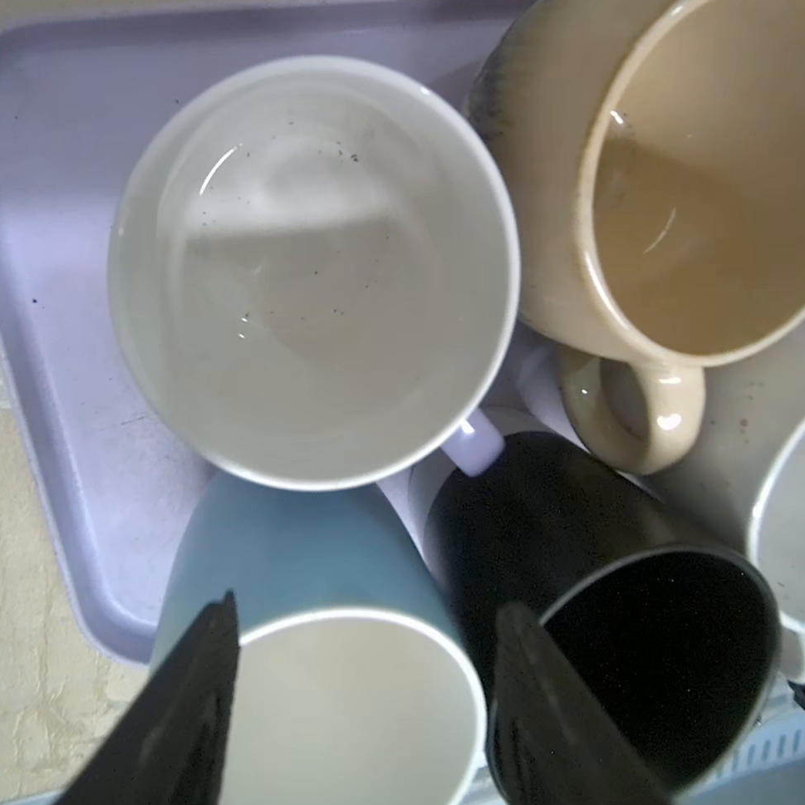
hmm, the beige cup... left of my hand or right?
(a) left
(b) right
b
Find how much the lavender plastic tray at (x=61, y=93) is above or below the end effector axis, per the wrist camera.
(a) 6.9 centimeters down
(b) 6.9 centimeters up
b
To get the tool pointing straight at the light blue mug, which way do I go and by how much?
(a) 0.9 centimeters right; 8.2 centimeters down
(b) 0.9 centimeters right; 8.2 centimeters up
a
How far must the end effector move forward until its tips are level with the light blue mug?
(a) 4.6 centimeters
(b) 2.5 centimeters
b
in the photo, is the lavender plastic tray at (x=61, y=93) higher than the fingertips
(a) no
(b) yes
b
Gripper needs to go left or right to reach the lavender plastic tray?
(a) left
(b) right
a
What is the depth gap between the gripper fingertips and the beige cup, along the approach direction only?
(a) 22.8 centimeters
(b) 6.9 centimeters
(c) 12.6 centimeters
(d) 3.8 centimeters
c
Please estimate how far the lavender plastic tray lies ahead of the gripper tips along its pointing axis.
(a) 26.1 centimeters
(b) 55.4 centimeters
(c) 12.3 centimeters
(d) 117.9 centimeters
c
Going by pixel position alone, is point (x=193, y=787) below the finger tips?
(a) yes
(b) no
a
